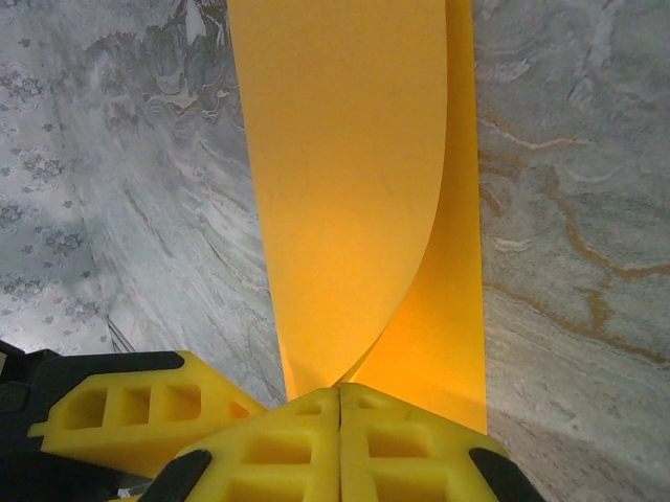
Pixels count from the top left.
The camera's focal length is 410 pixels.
[request] How far is the spot at [163, 411] from where the picture was taken, in cm? Number only.
[reply] 11.2
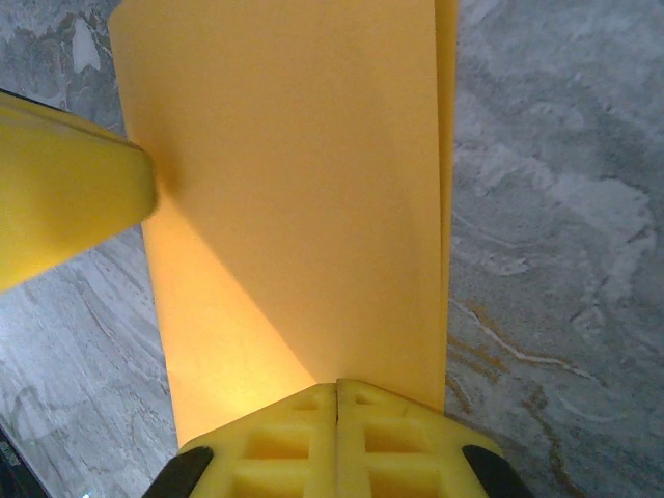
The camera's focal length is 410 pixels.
[request] How far is the spot at [212, 461] from where the picture was taken, in cm? Number only.
[reply] 6.0
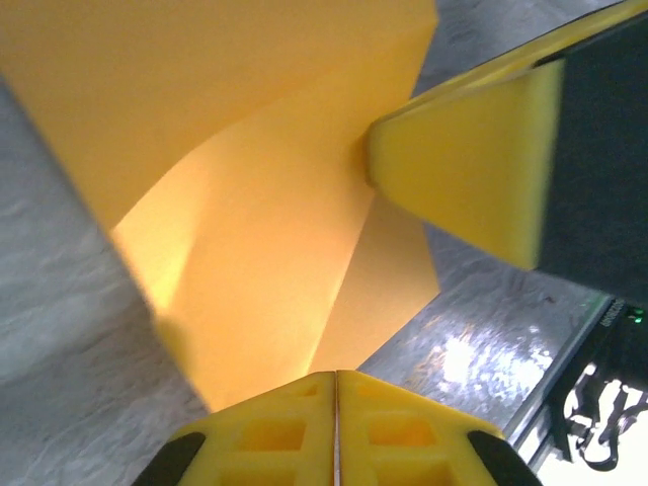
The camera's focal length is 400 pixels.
[request] How far is the spot at [24, 248] from where the picture was taken, in cm? Number only.
[reply] 8.2
